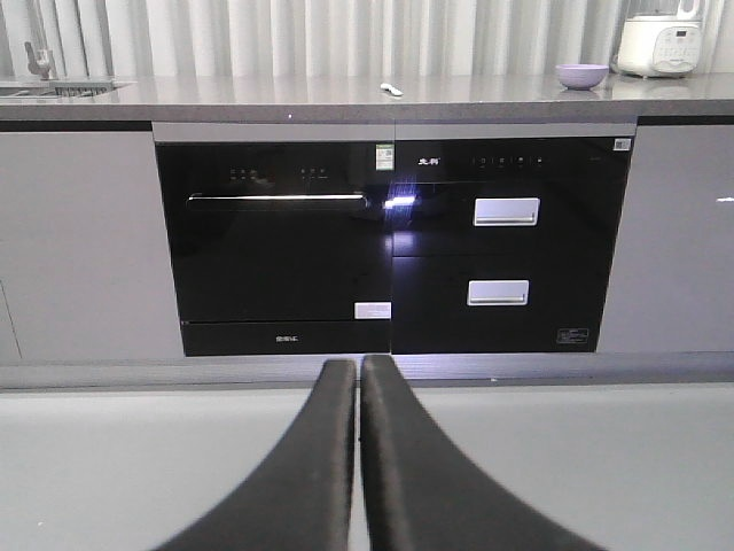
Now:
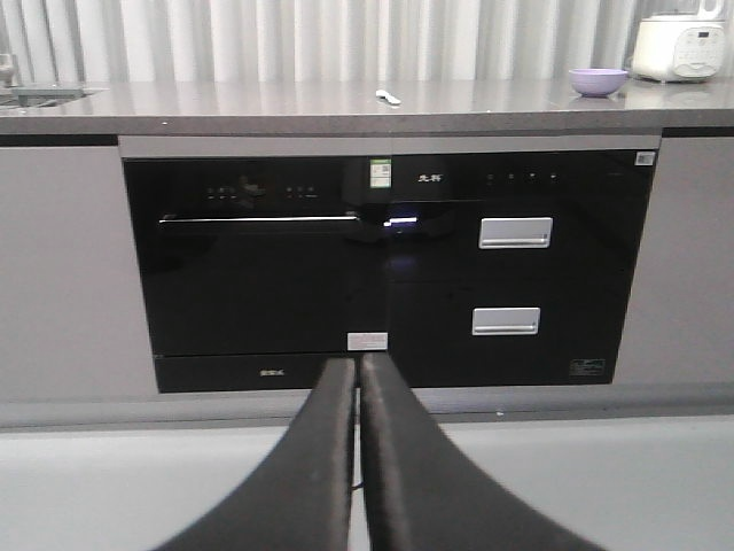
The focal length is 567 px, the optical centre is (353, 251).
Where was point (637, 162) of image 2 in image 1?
[615, 148]
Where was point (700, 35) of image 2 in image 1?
[678, 33]
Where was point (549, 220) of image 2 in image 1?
[536, 201]
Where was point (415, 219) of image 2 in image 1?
[414, 199]
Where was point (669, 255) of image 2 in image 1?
[645, 232]
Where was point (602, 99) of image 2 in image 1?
[585, 91]
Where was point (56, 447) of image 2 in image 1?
[91, 406]
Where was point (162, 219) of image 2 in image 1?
[190, 197]
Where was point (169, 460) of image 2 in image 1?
[193, 417]
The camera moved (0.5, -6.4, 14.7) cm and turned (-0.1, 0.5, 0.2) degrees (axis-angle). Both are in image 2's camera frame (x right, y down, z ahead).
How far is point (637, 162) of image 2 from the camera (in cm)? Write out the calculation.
In image 1: (615, 148)
Lens distortion: small
Corrected for the turn = (615, 148) rotated by (0.1, -0.5, -0.2) degrees = (609, 146)
Parallax in x = 609 - 637 = -28 px
Pixels from centre = 609 - 353 = 256 px
Depth = (focal length · move right - pixels from centre · move ahead) / parallax = (567 · 0.5 - 256 · 14.7) / (-28) = (283.5 - 3763.2) / (-28) = -3479.7 / (-28) = 124.3 cm
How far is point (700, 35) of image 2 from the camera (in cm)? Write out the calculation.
In image 1: (678, 33)
Lens distortion: small
Corrected for the turn = (678, 33) rotated by (0.1, -0.5, -0.2) degrees = (671, 32)
Parallax in x = 671 - 700 = -29 px
Pixels from centre = 671 - 353 = 318 px
Depth = (focal length · move right - pixels from centre · move ahead) / parallax = (567 · 0.5 - 318 · 14.7) / (-29) = (283.5 - 4674.6) / (-29) = -4391.1 / (-29) = 151.4 cm
